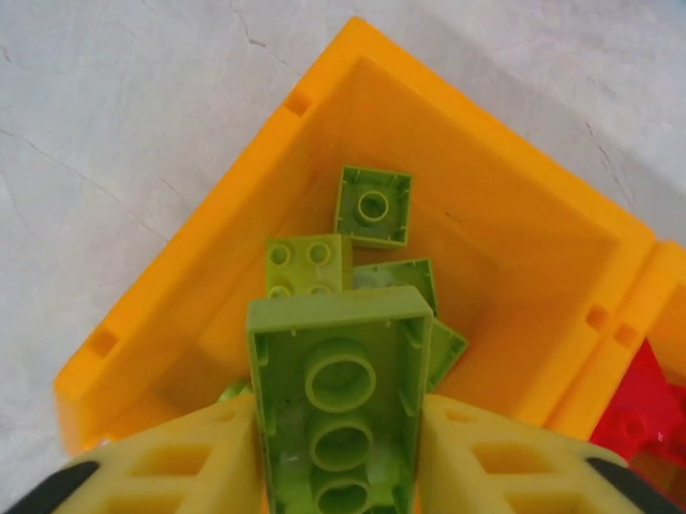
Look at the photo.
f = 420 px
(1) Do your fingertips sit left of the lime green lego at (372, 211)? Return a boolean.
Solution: True
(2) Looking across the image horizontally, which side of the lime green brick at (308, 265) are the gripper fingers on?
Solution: Right
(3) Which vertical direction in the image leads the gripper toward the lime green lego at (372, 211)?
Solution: Up
